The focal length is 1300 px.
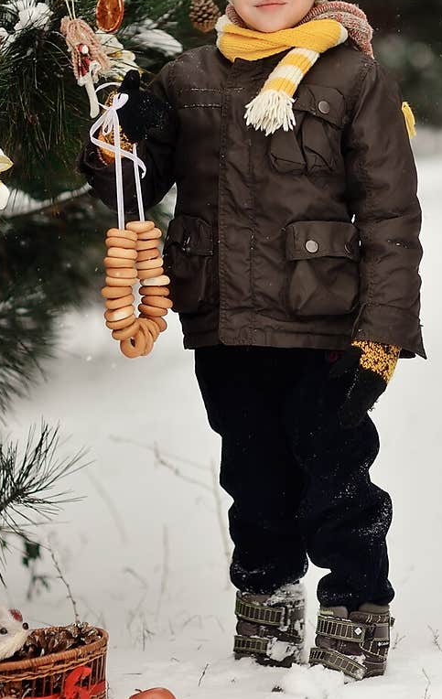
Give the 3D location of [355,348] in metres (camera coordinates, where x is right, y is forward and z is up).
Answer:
(0.30, 2.87, 0.00)

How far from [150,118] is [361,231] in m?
0.54

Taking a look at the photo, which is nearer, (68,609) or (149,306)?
(149,306)

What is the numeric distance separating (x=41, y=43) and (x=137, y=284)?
577mm

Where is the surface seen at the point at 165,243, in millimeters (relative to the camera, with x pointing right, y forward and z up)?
(-134, 3124, 254)

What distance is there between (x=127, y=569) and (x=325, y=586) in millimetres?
1387

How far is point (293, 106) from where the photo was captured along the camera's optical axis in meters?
2.90

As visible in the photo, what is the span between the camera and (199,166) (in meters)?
3.03

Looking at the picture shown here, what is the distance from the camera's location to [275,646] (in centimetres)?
319

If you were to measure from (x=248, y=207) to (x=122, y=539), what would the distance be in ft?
7.24

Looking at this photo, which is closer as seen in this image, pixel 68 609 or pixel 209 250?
pixel 209 250

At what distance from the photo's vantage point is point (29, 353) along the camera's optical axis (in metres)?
3.54

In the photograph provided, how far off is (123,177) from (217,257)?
0.28m

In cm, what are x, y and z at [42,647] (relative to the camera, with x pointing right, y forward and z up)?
(-41, 302, -69)

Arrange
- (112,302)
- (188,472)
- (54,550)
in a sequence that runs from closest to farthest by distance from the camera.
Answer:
(112,302)
(54,550)
(188,472)

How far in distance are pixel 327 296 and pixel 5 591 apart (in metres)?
1.81

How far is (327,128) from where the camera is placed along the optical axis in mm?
2927

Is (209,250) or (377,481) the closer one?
(209,250)

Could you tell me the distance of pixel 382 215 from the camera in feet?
9.49

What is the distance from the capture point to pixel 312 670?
2962mm

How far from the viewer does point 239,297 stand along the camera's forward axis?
9.63 feet

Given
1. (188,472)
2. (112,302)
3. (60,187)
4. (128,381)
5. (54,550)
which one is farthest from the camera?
(128,381)

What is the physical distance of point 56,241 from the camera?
3.69 m
